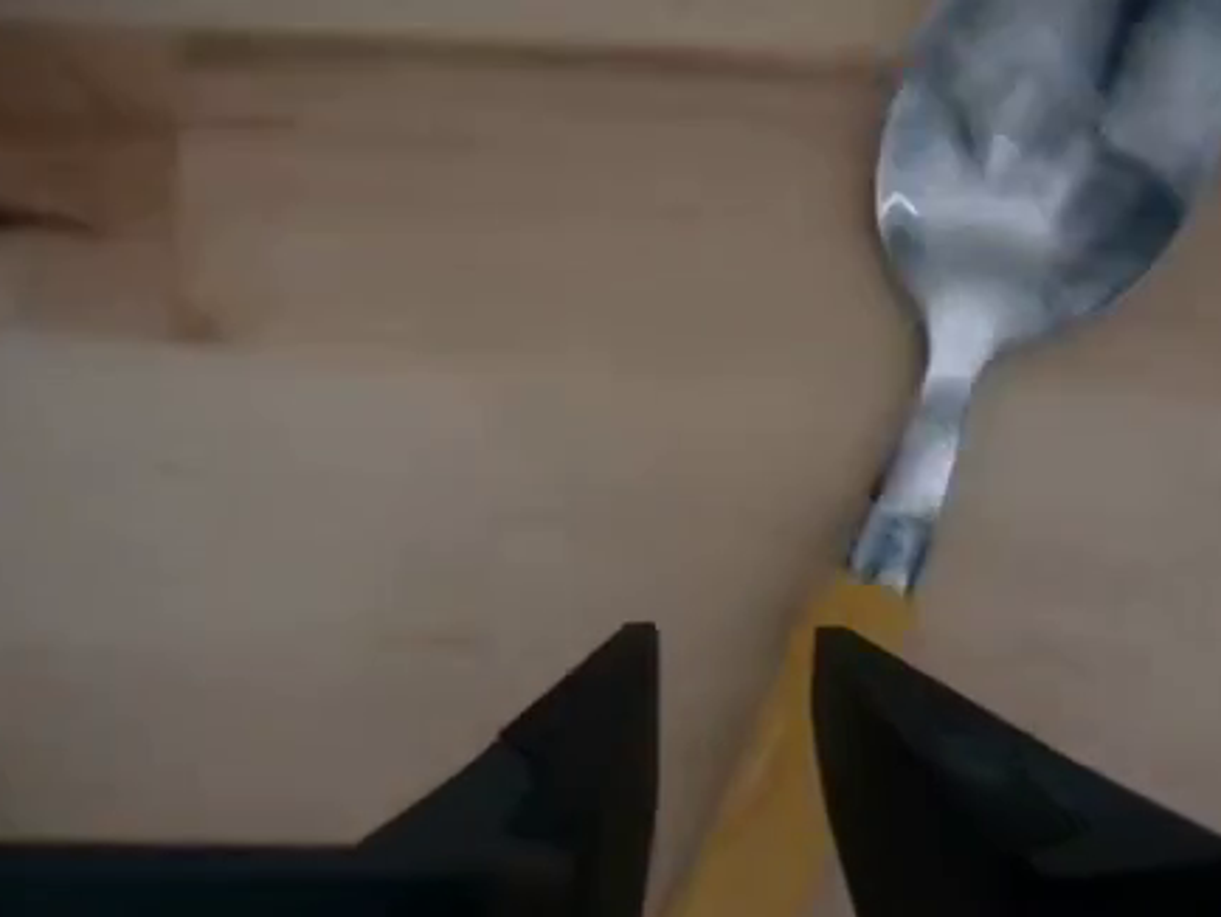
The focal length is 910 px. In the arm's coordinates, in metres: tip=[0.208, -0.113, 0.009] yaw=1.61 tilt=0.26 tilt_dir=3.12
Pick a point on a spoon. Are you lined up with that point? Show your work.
Spoon: at (1070, 97)
Going straight down, the gripper lands at: (729, 630)
Gap right in the image ≈ 0.046 m
Gap up in the image ≈ 0.073 m
Image right, in the arm's axes = (cos(yaw), sin(yaw)) = (cos(1.61), sin(1.61)) = (-0.039, 0.999)
Image up, in the arm's axes = (-sin(yaw), cos(yaw)) = (-0.999, -0.039)
Move = gap right × image right + gap up × image up = 0.046 × (-0.039, 0.999) + 0.073 × (-0.999, -0.039) = (-0.075, 0.043) m
New position = tip + move = (0.208, -0.113) + (-0.075, 0.043) = (0.133, -0.070) m
Distance to move = √((-0.075)² + 0.043²) = 0.086 m
Lined up (within 0.02 m)? 0.086 ≥ 0.02, so no
